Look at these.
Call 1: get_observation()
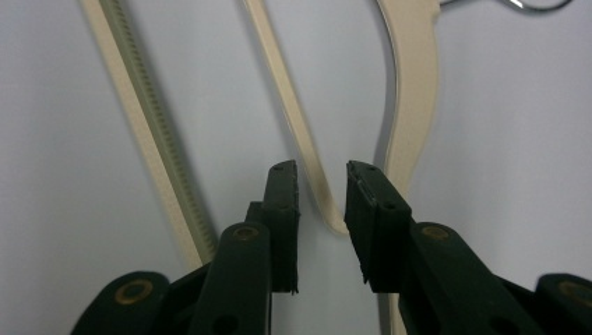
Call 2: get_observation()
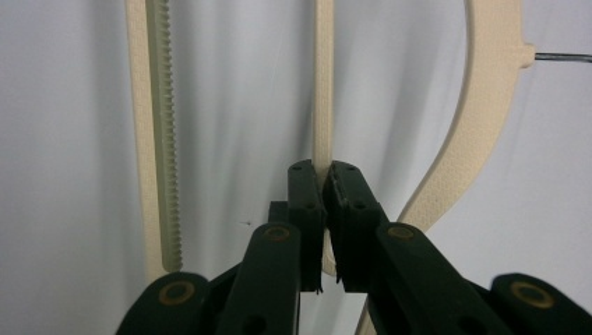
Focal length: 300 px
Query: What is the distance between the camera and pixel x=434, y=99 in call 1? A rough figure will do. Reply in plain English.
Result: It's roughly 0.11 m from the lens.
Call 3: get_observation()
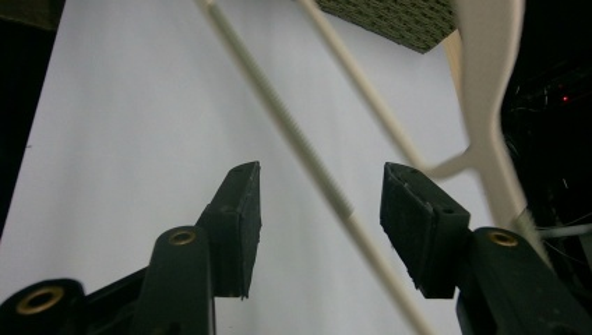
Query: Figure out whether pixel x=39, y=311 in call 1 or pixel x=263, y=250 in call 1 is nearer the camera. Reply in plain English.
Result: That would be pixel x=263, y=250 in call 1.
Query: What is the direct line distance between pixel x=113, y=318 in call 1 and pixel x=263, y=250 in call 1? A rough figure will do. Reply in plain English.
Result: Looks like 0.03 m.
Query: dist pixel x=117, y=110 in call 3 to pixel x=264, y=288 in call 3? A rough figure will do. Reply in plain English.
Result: Best guess: 0.18 m.
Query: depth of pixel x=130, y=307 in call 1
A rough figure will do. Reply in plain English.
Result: Depth: 0.05 m.
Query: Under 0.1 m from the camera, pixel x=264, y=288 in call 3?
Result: nope
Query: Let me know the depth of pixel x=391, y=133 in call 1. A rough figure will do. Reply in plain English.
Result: Approximately 0.11 m.
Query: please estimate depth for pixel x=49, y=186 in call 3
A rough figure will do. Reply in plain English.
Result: Estimated at 0.20 m.
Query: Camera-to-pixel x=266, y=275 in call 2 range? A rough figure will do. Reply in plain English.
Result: Its depth is about 0.06 m.
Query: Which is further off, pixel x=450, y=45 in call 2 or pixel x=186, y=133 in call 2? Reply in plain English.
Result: The farther one is pixel x=450, y=45 in call 2.
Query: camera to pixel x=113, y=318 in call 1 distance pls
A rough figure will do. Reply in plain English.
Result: It's 0.05 m away.
